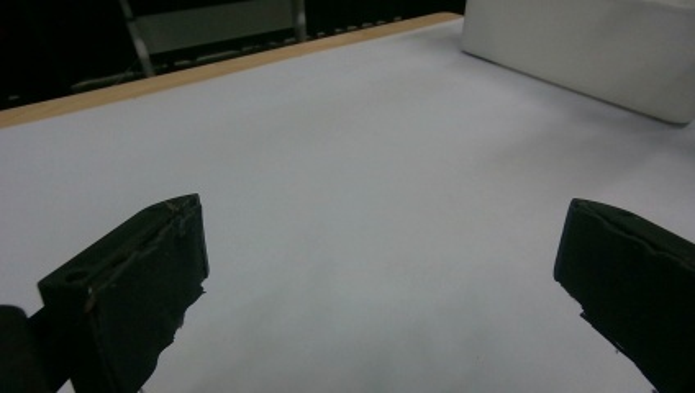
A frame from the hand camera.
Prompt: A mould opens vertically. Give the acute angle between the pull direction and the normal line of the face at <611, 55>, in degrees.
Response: 86

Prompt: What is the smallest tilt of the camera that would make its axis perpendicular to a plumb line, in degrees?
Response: 42

